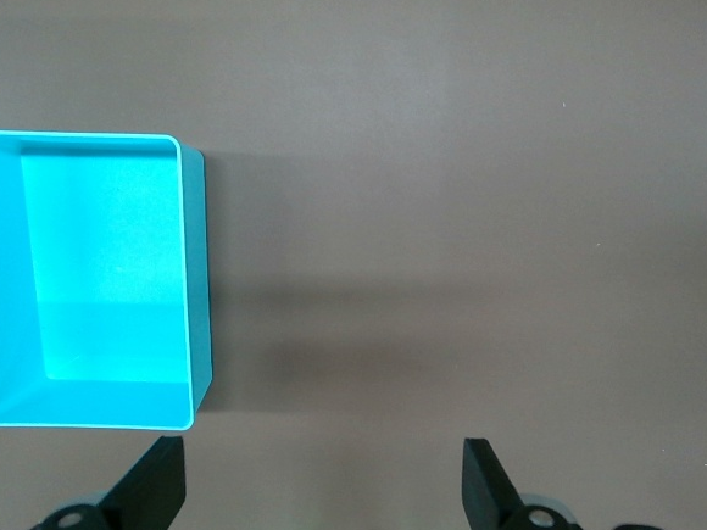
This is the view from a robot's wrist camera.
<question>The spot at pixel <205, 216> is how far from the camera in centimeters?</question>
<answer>~57.1cm</answer>
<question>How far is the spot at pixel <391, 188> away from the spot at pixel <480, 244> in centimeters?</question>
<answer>~12.9cm</answer>
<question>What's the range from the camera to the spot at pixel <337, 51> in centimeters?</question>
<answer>~53.8cm</answer>
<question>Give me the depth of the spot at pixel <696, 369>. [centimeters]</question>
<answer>~60.6cm</answer>
